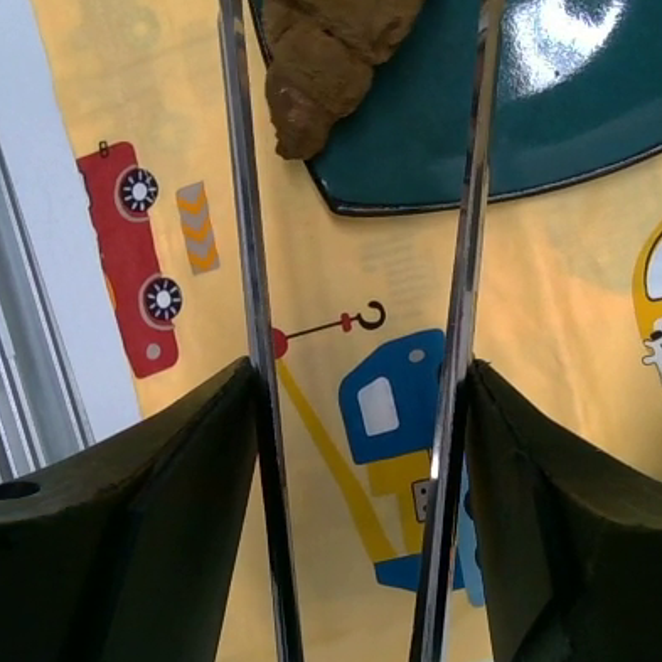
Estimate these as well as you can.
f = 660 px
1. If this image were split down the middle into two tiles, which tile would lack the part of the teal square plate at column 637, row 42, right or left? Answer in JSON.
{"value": "left"}
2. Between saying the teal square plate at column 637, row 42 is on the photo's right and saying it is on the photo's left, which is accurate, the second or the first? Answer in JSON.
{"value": "the first"}
